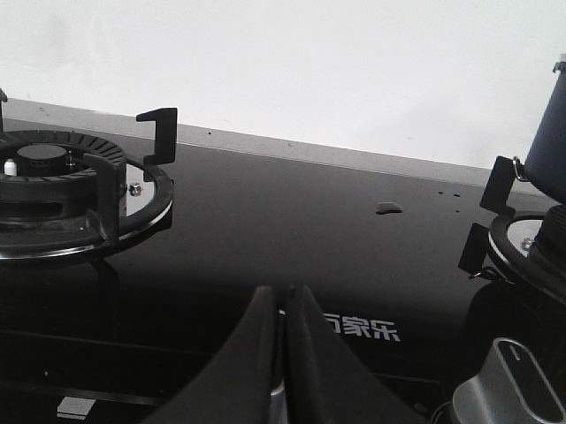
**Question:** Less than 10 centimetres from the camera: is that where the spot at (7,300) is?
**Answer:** no

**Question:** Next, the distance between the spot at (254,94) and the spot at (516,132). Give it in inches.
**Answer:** Around 13.4 inches, point to point.

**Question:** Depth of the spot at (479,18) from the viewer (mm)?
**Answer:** Estimated at 511 millimetres.

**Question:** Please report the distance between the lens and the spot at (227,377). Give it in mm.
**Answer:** 64 millimetres.

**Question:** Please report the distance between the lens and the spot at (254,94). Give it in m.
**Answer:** 0.543 metres or so.

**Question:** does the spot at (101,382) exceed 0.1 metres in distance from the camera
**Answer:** yes

